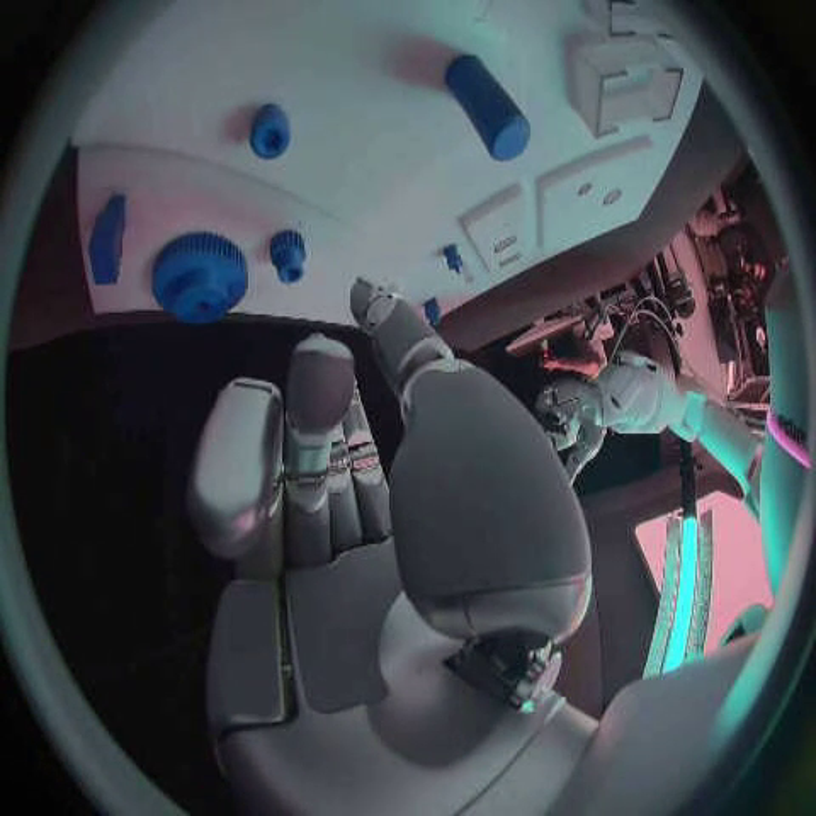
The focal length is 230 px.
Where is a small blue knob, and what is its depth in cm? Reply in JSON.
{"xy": [286, 255], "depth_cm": 11.4}
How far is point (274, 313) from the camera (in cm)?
18.7
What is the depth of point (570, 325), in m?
1.309
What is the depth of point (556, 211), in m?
0.153
